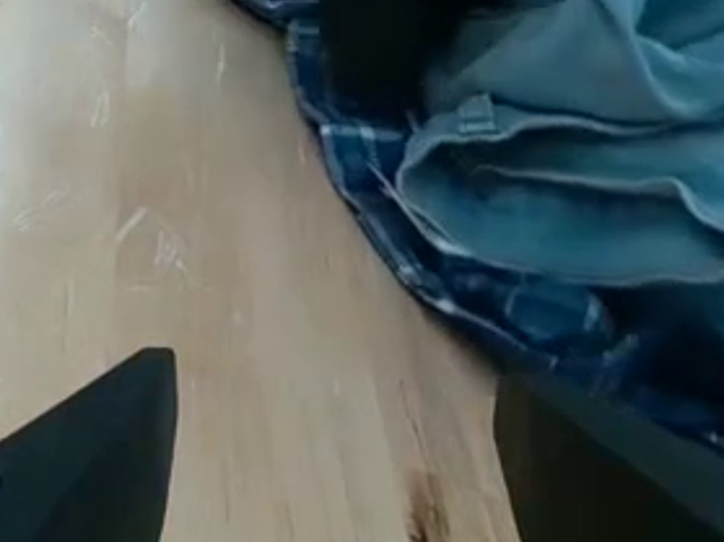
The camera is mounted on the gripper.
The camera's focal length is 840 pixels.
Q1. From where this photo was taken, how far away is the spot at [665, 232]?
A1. About 27.5 cm.

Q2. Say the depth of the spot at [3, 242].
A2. About 18.5 cm.

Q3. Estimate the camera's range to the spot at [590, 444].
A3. About 8.6 cm.

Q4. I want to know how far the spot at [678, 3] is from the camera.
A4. About 28.7 cm.

